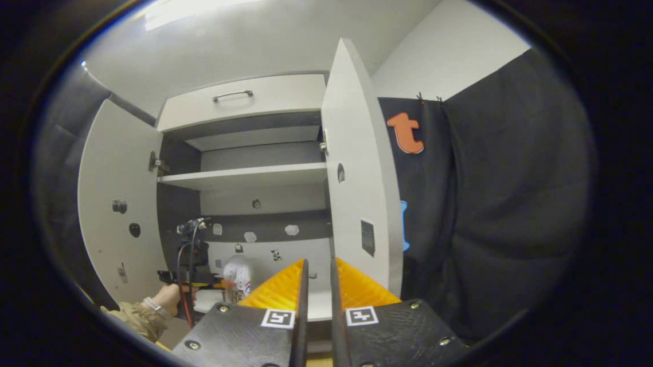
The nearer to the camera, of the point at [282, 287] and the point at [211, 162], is the point at [282, 287].
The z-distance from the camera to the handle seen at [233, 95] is 40.5 cm.
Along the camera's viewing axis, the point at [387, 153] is 15.7 cm out.
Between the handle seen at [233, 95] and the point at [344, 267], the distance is 51.8 cm.
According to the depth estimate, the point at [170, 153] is 40.4 cm from the camera.
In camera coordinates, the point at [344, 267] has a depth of 12.7 cm.
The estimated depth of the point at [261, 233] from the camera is 62.5 cm.
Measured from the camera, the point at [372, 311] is 6.4 cm away.
